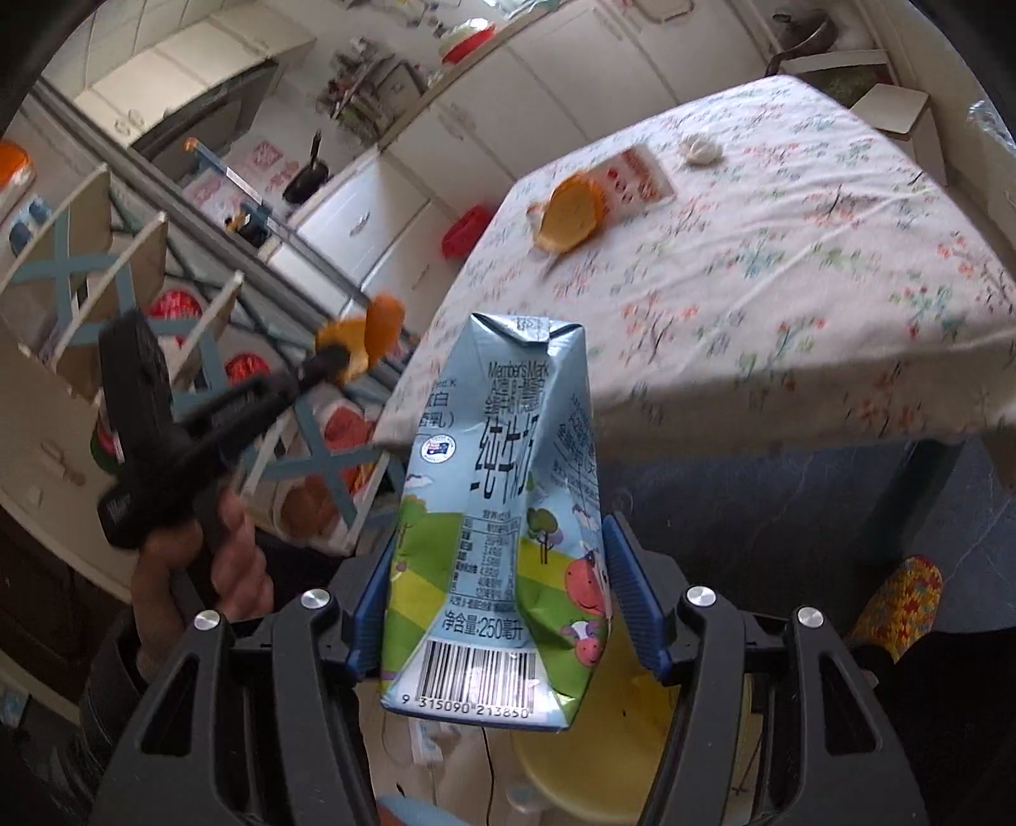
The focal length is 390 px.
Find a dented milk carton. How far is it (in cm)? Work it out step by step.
Position in the image: (501, 508)
Edges: (400, 509), (601, 530)
Apparent size = sqrt((601 - 400)^2 + (530 - 509)^2) = 202 px
Physical size: about 5.6 cm
Distance = focal length * physical size / apparent size = 390 * 5.6 / 202 = 10.8 cm
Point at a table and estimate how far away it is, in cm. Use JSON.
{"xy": [793, 305], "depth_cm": 14.1}
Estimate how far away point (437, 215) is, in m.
1.55
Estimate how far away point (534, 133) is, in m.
1.15
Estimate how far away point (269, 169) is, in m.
1.42
